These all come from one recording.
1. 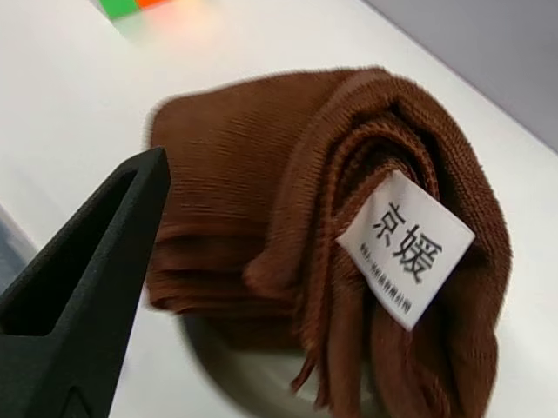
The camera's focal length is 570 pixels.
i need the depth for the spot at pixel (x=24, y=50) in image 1 Looks like 343 mm.
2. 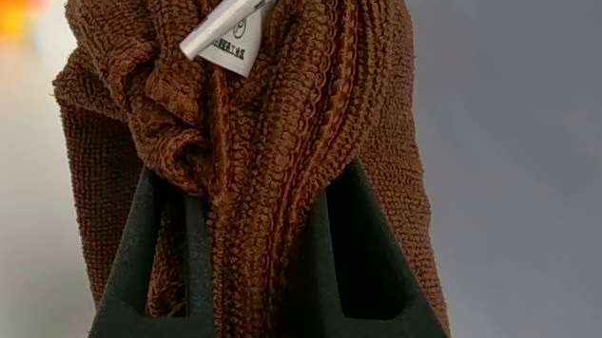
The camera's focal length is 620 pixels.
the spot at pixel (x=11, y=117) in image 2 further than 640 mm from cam No
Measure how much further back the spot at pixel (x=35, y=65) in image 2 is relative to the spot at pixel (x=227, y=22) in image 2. 216 mm farther.
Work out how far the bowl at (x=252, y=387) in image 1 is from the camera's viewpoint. The camera is 208 mm from the bowl at (x=252, y=387) in image 1.
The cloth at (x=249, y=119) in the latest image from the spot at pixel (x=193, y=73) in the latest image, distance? 12 mm or so.
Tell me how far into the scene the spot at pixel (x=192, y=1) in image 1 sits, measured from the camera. Around 348 mm.
